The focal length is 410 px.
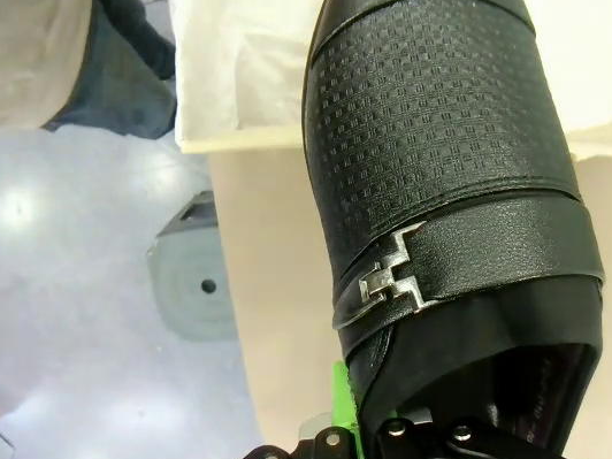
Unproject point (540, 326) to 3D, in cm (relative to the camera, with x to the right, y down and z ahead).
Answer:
(5.4, 2.2, 8.4)

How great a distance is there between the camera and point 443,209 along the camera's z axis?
96 millimetres

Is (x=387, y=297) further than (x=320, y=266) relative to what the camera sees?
No

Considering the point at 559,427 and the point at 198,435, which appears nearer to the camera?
the point at 559,427

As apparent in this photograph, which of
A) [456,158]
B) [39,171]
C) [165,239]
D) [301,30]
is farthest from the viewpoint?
[39,171]

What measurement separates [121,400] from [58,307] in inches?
16.94

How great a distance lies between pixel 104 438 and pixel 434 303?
1.844 metres

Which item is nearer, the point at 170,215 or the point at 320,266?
the point at 320,266

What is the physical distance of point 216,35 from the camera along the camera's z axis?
26.7 cm

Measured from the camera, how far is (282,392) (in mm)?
390

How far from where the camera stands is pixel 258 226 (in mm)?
358

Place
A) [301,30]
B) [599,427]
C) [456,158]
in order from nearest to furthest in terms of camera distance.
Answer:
[456,158] < [301,30] < [599,427]

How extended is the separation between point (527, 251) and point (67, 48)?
540 mm

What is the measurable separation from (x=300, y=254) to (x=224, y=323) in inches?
23.24

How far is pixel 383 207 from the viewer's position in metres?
0.104

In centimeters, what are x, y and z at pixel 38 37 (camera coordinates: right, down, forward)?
(-30.3, -22.2, 36.6)

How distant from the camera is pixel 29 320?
4.456 ft

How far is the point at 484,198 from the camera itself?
0.093 meters

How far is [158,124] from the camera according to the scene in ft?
2.778

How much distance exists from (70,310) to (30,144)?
61.1 centimetres

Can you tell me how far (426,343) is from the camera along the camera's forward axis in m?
0.092

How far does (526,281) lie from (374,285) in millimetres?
37

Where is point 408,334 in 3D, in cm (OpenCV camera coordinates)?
(2.4, 2.5, 9.4)
